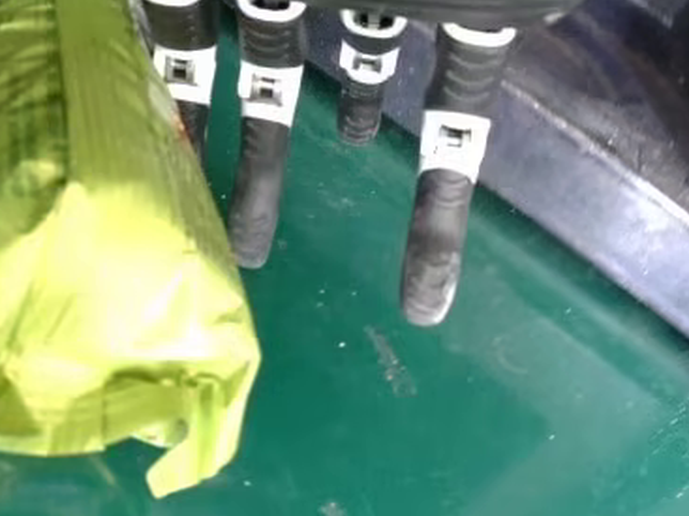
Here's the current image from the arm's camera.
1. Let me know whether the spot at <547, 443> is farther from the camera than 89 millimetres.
yes
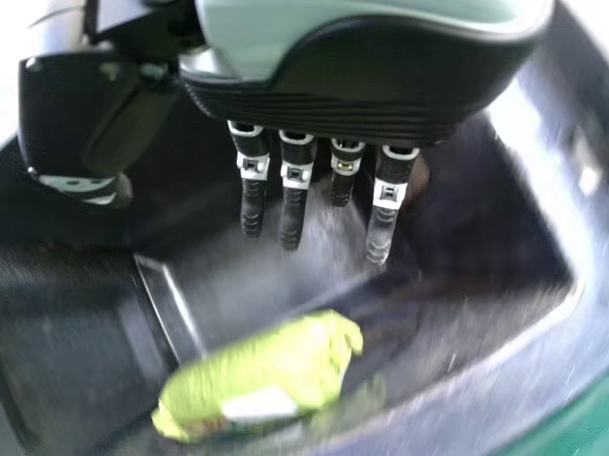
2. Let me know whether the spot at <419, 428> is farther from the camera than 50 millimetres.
yes
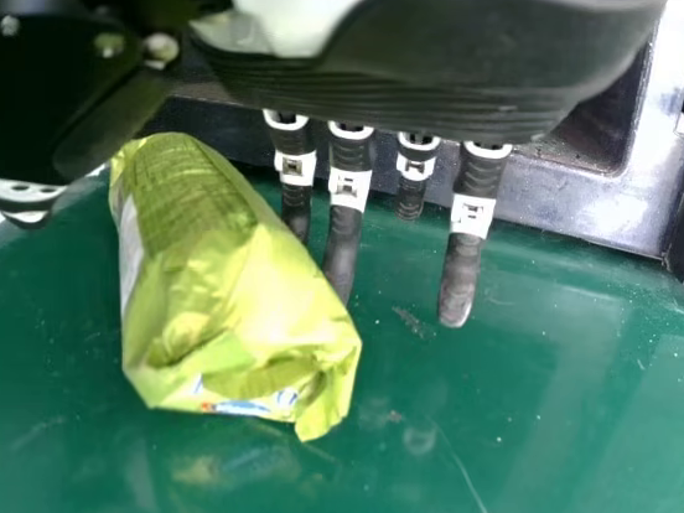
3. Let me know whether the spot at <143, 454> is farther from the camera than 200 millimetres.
no
